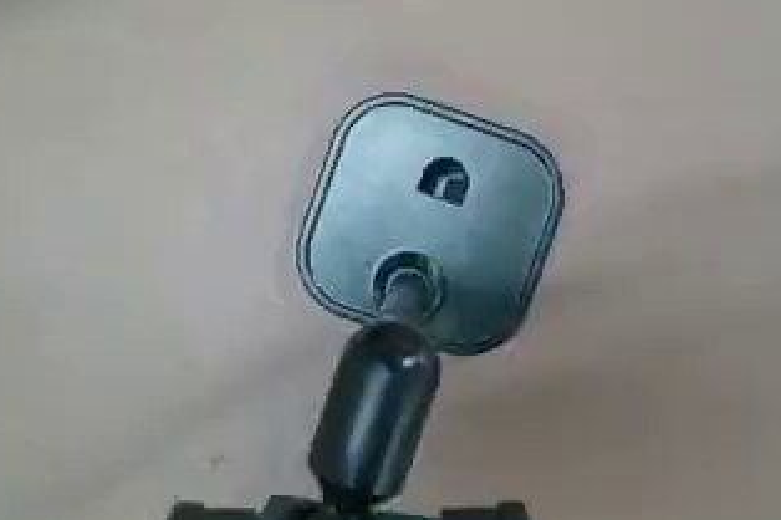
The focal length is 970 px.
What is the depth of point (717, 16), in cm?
51.7
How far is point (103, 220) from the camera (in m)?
0.520
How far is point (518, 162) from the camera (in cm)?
49.9
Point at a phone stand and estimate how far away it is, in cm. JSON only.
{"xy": [434, 215], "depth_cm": 50.2}
